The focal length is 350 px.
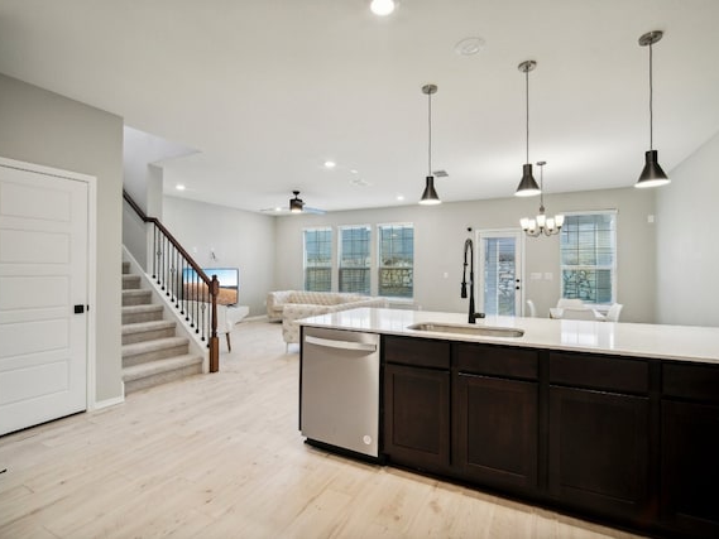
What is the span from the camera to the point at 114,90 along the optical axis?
9.84 ft

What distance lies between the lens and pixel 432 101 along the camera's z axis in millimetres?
3102

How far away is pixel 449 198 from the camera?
24.4 feet

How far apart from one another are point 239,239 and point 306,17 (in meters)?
7.32

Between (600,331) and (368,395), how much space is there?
157 centimetres

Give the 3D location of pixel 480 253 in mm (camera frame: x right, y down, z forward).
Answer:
(2606, -353, 7478)

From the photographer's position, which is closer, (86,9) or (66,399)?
(86,9)

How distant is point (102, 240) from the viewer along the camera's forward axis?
3.39 m

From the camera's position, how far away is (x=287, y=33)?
2.24m

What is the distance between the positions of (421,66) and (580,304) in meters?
5.16

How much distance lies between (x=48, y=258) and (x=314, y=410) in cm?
257

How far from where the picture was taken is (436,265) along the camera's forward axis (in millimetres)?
7998

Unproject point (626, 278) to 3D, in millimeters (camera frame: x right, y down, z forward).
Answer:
(4738, 157, 6133)

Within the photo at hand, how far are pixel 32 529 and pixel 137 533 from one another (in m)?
0.55

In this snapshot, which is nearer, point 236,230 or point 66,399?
point 66,399

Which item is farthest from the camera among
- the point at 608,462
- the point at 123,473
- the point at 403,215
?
the point at 403,215

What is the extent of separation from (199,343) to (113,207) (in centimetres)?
195

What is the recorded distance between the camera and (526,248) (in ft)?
22.9

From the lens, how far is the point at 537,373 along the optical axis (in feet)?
6.33

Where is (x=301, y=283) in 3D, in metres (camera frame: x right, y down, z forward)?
(-1.59, 0.38, 9.74)

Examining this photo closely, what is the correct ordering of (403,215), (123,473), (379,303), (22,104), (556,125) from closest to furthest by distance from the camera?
(123,473) < (22,104) < (556,125) < (379,303) < (403,215)

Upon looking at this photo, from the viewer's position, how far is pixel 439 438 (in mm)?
2211

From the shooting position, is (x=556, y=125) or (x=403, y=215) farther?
(x=403, y=215)
